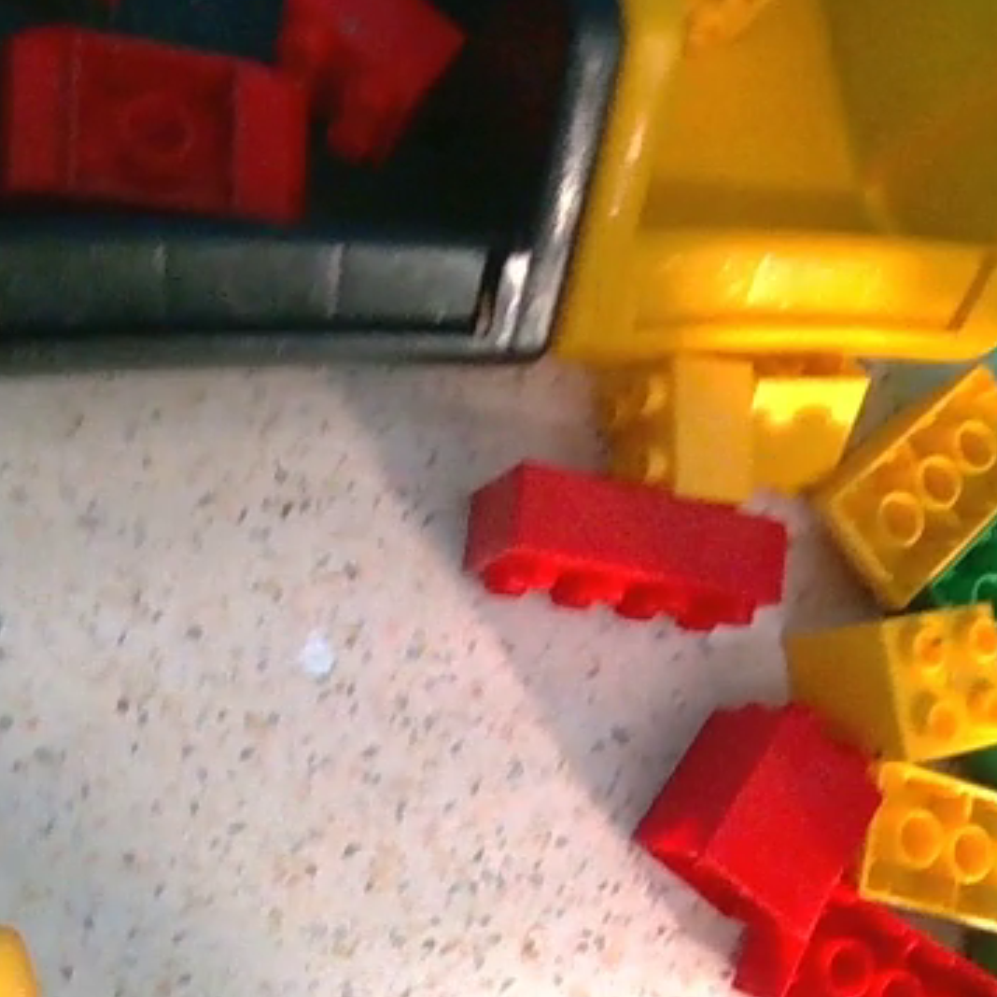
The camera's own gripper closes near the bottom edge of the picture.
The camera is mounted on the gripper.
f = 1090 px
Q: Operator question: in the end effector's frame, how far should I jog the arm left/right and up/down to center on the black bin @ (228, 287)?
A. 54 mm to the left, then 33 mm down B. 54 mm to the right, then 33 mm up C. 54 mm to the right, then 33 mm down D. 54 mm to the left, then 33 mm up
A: D.
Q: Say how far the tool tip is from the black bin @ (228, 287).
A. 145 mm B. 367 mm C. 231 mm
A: A.
